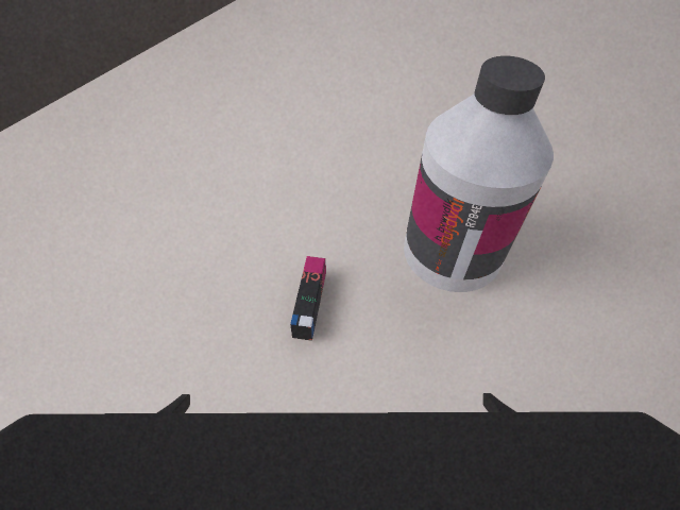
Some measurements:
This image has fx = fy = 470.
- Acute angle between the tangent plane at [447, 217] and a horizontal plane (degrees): 90 deg
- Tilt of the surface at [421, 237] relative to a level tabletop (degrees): 90 deg
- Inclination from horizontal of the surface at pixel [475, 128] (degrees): 52 deg
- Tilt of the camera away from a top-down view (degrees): 37 deg
